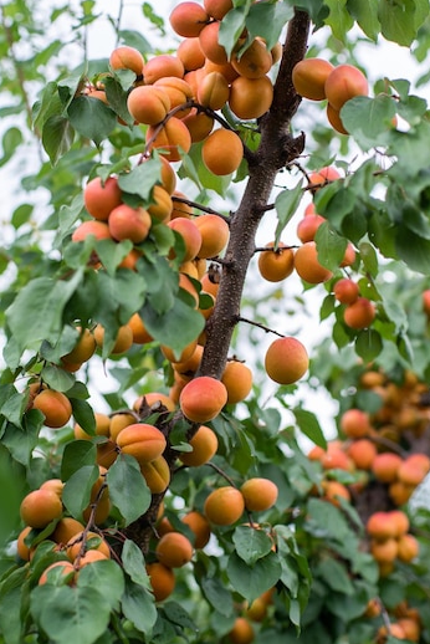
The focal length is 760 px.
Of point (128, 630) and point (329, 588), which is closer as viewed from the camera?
point (128, 630)

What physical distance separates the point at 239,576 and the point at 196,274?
36 centimetres

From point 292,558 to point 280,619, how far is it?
55 cm

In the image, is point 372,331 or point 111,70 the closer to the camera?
point 111,70

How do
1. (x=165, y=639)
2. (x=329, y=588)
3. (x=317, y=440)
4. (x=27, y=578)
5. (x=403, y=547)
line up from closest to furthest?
(x=27, y=578) → (x=165, y=639) → (x=317, y=440) → (x=329, y=588) → (x=403, y=547)

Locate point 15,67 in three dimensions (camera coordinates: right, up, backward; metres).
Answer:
(-0.45, 0.58, -1.71)

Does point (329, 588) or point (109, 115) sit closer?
point (109, 115)

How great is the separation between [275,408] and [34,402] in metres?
0.53

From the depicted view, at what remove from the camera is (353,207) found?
0.75 metres

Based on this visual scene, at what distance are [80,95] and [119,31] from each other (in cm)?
60

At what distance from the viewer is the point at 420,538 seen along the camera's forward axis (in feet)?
7.33

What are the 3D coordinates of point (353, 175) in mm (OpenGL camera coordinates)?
(139, 147, -761)

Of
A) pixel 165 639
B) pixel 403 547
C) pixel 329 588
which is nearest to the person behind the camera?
pixel 165 639

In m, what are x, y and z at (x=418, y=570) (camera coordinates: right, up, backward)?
(0.51, -0.62, -1.93)

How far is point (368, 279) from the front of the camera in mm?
1097

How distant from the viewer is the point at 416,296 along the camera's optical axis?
6.71 feet

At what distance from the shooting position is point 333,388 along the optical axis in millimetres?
2119

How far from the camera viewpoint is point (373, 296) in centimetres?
110

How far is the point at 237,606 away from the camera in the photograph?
1.57 m

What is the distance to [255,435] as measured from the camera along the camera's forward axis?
4.18 ft

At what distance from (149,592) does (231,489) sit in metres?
0.23

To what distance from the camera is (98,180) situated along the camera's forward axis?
74 centimetres

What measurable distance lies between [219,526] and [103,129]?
0.60 m
